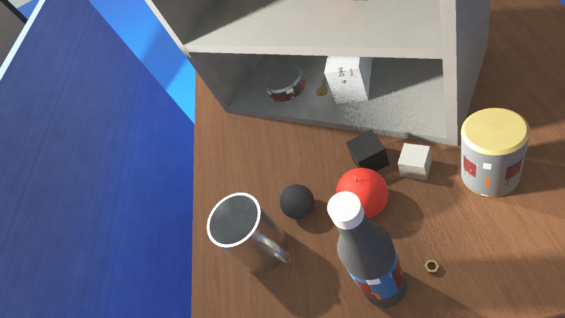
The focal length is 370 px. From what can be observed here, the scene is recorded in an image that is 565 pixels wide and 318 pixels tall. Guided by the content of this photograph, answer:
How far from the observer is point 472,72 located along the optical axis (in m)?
0.578

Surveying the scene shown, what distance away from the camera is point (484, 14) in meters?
0.575

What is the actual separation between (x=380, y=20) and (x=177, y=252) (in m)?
0.691

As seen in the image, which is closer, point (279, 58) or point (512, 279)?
point (512, 279)

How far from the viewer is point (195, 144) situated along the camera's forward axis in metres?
0.818

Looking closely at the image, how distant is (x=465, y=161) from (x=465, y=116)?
140mm

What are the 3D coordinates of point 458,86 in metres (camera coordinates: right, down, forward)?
(0.234, -0.097, 0.490)

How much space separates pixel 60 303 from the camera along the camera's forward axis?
1.810ft

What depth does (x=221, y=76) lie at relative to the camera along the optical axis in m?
0.786

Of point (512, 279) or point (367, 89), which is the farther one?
point (367, 89)

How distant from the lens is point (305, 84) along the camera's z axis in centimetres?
76.3

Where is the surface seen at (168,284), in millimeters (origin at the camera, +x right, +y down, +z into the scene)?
(-253, 280, 819)

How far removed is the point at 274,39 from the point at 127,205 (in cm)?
46.9

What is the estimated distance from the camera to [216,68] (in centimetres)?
76.9

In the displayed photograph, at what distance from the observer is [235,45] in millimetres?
621

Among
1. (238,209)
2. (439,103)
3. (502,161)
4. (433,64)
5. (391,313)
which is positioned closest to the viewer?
(502,161)

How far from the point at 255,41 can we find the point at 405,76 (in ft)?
0.936
